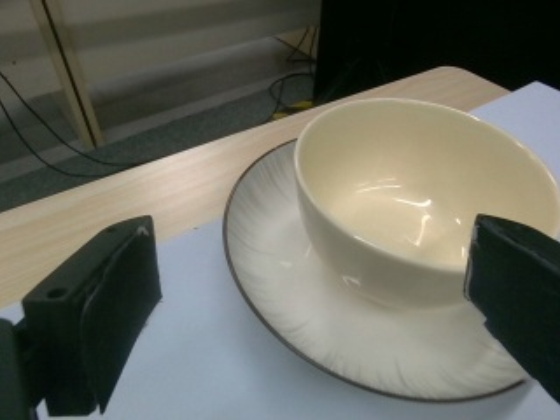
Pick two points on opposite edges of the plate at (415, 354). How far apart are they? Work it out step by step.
True size ≈ 14.6 cm
Edges: (233, 192), (461, 400)
Apparent size = √((461 - 233)² + (400 - 192)²) = 309 px
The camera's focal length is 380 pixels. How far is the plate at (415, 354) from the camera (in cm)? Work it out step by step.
Distance = focal length · true size / apparent size = 380 · 14.6 / 309 = 18.0 cm
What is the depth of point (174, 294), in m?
0.206
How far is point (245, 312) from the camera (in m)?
0.201
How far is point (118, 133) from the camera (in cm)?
145.5
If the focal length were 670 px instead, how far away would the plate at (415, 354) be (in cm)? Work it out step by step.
Distance = focal length · true size / apparent size = 670 · 14.6 / 309 = 31.7 cm
